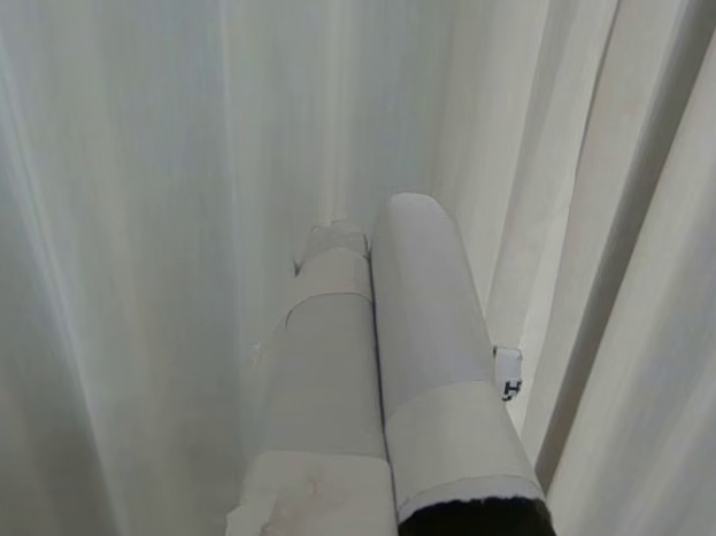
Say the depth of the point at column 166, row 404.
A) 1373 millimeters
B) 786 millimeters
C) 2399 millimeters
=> B
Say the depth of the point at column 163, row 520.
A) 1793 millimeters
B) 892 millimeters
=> B
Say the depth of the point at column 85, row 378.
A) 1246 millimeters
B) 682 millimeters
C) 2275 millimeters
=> B
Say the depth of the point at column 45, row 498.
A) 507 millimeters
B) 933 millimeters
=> B
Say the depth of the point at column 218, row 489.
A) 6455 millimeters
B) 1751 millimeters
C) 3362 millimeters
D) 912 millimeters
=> D
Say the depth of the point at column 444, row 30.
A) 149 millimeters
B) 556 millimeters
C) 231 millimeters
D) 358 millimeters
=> B
